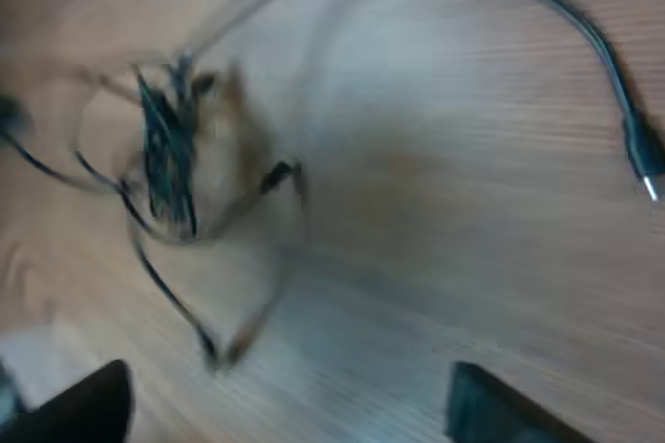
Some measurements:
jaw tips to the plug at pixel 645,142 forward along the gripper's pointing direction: 6.7 centimetres
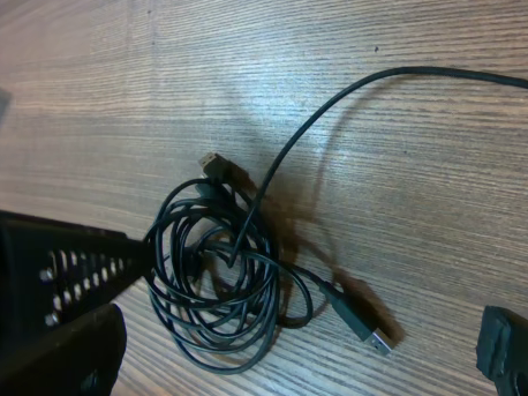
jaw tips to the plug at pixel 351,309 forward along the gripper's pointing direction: 8.2 centimetres
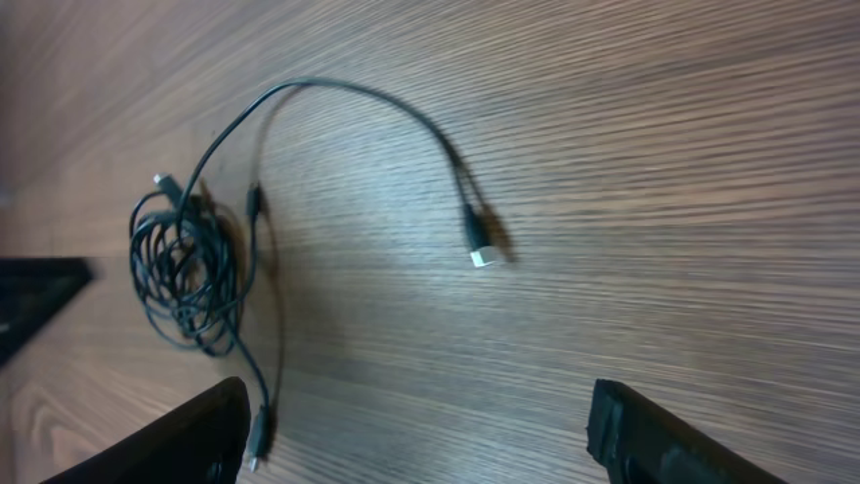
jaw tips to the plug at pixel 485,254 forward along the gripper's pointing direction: 10.3 centimetres
